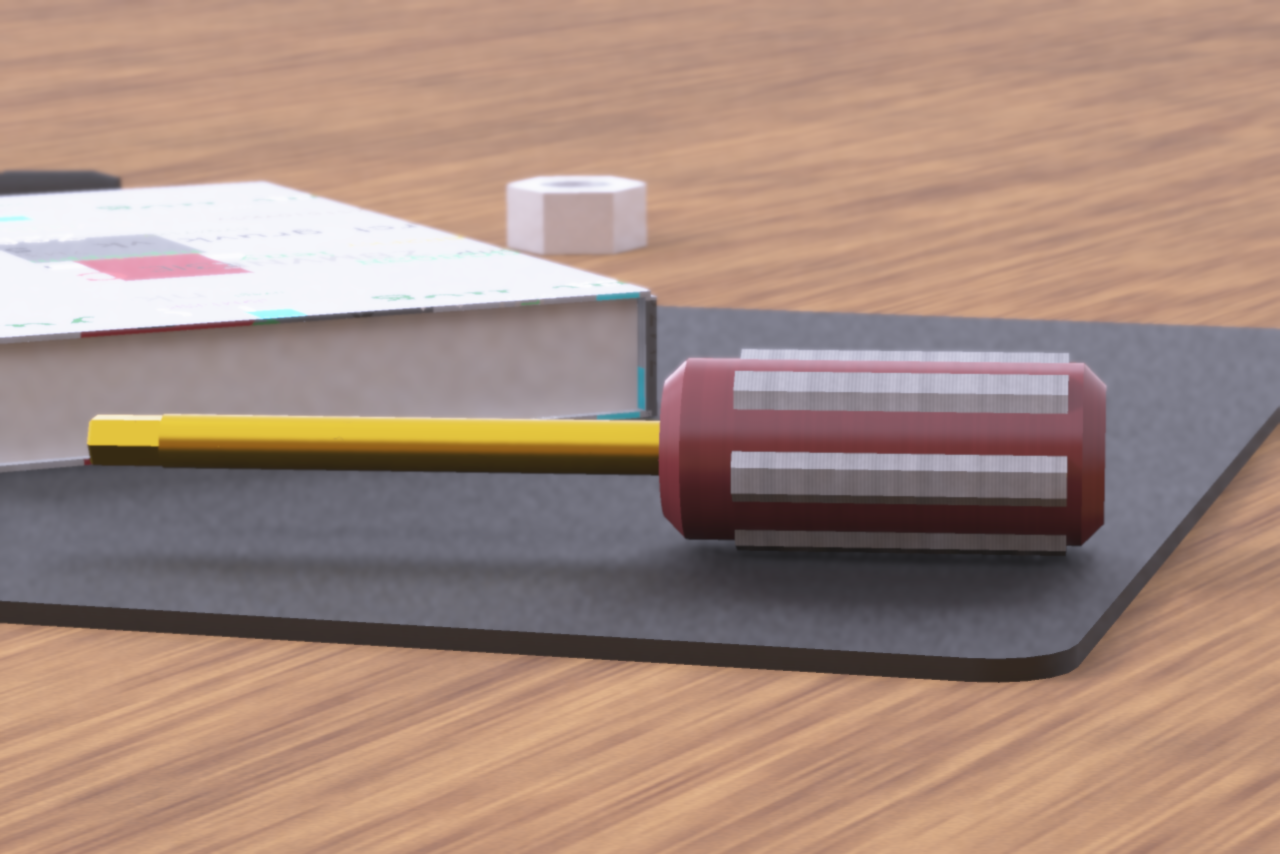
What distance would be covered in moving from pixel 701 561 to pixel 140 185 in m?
0.486

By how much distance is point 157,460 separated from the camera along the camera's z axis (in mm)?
580

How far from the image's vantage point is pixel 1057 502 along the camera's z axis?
558mm

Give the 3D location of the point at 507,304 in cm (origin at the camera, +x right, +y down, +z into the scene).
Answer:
(-2.1, -1.9, 66.5)

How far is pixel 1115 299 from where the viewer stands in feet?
2.718

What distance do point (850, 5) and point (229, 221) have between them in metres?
0.863

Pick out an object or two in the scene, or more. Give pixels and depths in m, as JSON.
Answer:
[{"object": "screwdriver", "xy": [751, 449], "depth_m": 0.561}]

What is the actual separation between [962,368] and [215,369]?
135mm

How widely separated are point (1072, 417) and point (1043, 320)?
0.224 meters

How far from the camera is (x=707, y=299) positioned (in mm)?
831

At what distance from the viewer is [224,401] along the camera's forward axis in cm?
64.9

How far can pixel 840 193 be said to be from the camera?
1.005m

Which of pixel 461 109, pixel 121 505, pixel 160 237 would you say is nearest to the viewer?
pixel 121 505

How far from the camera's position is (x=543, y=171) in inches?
41.51

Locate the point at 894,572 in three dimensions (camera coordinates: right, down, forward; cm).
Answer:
(3.3, 1.9, 55.8)

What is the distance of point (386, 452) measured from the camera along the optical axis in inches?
22.66

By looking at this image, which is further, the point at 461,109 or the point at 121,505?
the point at 461,109

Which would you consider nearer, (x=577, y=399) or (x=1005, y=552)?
(x=1005, y=552)
